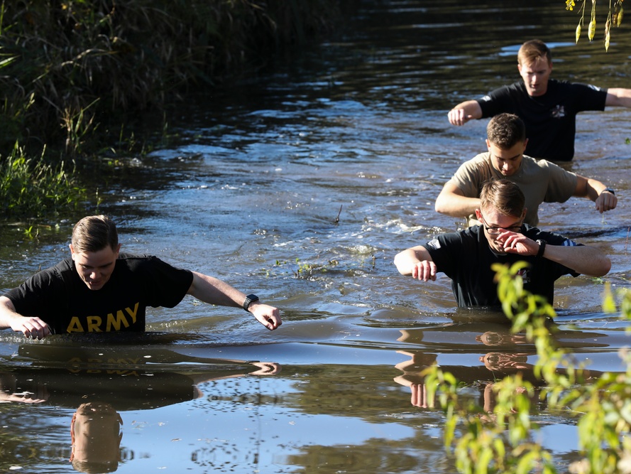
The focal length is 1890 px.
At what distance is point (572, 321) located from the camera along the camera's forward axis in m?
12.5

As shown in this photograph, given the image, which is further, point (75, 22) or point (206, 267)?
point (75, 22)

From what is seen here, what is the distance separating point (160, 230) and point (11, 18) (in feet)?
21.3

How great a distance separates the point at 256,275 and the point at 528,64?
4.37 metres

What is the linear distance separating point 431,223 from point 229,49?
1751cm

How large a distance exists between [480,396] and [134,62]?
59.4 ft

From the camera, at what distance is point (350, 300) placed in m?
14.1

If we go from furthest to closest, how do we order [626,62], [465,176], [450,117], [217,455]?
[626,62] → [450,117] → [465,176] → [217,455]

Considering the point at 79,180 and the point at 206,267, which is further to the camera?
the point at 79,180

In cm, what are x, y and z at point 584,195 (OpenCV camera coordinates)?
(215, -33, 1505)

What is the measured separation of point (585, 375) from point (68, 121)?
1389 centimetres

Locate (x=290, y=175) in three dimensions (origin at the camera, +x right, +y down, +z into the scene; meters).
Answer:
(-0.29, -0.73, 22.41)

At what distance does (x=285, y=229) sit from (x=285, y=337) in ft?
20.0

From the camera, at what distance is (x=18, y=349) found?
11.8 metres

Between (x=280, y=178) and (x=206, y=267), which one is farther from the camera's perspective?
(x=280, y=178)

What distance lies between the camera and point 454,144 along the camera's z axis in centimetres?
2515

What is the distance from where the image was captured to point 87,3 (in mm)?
25202

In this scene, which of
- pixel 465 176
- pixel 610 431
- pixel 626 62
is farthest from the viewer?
pixel 626 62

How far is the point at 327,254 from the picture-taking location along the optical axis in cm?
1662

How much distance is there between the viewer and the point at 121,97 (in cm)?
2661

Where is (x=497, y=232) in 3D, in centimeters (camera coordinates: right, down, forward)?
(111, -3, 1146)

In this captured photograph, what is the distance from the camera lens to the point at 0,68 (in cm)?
2180

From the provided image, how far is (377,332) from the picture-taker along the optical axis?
39.9 feet
